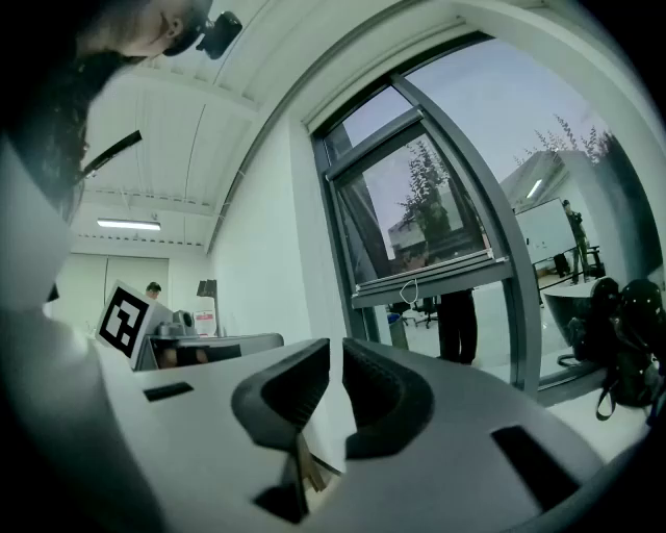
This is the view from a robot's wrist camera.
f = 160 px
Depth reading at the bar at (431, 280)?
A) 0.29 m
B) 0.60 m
B
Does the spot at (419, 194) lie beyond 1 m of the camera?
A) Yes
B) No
B
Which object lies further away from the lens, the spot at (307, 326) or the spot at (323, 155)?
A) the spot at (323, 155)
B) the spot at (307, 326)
A
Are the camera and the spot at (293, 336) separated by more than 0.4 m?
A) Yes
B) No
A
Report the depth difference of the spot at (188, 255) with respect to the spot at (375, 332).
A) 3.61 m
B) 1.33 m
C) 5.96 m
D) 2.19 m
D
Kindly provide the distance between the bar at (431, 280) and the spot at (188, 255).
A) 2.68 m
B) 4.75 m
B
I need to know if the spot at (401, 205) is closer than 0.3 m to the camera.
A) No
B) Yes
A
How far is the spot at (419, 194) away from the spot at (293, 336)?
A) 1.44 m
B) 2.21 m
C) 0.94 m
C
